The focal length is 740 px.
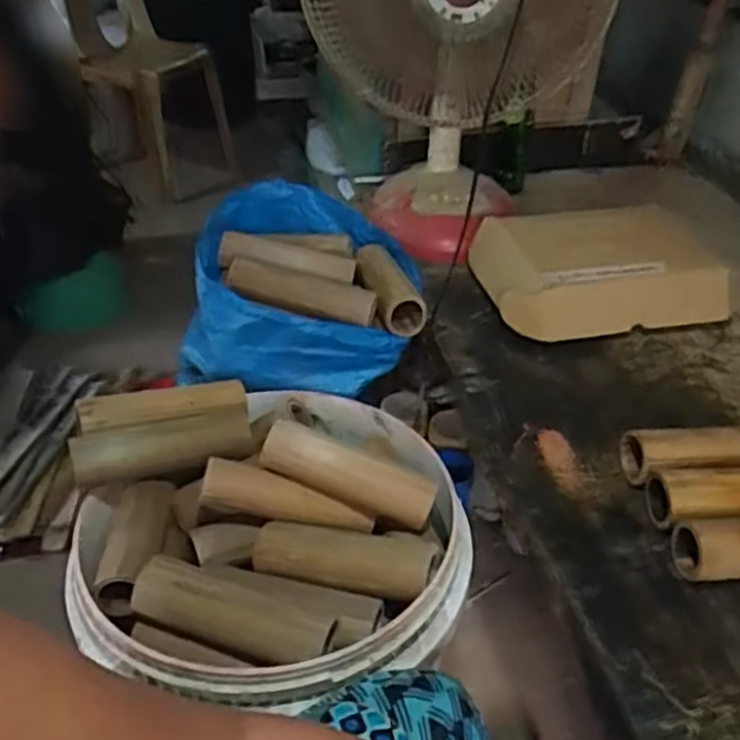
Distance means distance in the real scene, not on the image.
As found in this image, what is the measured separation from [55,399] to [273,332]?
0.931 meters

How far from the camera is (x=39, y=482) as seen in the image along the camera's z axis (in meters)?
1.451

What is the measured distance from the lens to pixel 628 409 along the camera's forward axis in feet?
2.808

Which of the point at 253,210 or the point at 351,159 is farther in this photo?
the point at 351,159

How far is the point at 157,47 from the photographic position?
2.328 meters

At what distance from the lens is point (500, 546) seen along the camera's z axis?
140.6 cm

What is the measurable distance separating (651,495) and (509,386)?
0.747 ft

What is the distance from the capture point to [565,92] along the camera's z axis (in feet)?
4.346

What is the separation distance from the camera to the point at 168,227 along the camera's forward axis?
2.717 metres

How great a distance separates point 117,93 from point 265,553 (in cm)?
200.0

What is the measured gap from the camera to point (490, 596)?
128.0 centimetres

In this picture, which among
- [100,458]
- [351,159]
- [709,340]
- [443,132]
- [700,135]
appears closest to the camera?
[100,458]

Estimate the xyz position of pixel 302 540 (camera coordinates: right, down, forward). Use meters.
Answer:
(-0.067, 0.170, 0.743)

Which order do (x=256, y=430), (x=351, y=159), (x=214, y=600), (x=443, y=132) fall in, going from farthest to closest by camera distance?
(x=351, y=159) → (x=443, y=132) → (x=256, y=430) → (x=214, y=600)

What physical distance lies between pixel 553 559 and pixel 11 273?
1.523 meters

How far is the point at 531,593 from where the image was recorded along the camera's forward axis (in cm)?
125.5

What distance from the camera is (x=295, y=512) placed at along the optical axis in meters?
0.770

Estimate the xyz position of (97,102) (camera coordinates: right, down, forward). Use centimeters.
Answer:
(-84.1, -82.5, 235.8)

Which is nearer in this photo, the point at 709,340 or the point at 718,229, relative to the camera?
the point at 709,340

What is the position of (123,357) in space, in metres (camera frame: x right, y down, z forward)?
(-0.564, -0.028, 1.737)

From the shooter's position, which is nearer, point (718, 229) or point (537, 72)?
point (537, 72)

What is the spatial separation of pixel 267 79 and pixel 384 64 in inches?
69.69

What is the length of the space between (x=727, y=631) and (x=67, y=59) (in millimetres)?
2207
